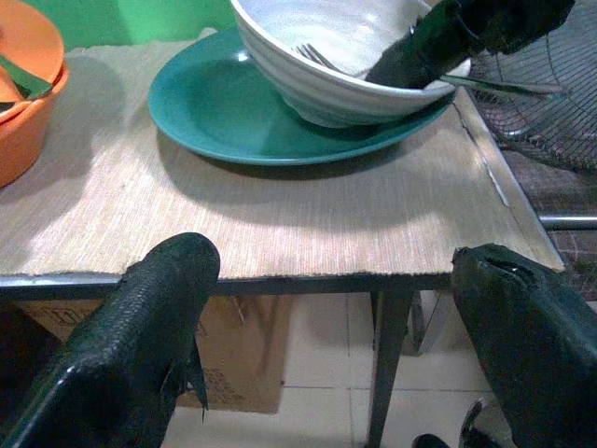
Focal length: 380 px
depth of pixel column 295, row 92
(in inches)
8.4
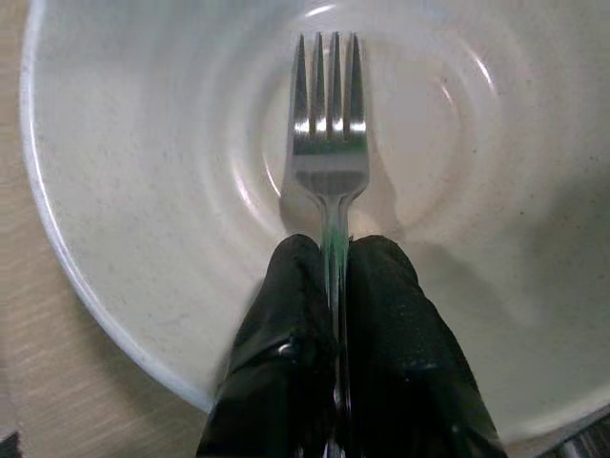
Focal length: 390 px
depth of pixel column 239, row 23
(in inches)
4.9
